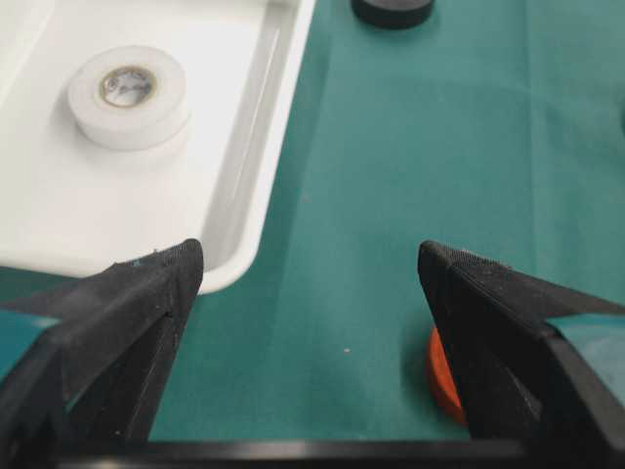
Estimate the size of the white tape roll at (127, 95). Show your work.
True size: about 7.3 cm
Edges: (70, 105), (184, 92)
Size in the image = sqrt((184 - 70)^2 + (105 - 92)^2) = 115 px
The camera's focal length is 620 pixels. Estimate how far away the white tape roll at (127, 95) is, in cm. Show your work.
Distance from the camera = focal length * true size / size in the image = 620 * 7.3 / 115 = 39.4 cm
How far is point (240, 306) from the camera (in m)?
0.35
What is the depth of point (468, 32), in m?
0.47
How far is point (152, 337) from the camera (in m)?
0.14
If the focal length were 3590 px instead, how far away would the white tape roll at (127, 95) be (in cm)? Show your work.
Distance from the camera = focal length * true size / size in the image = 3590 * 7.3 / 115 = 227.9 cm
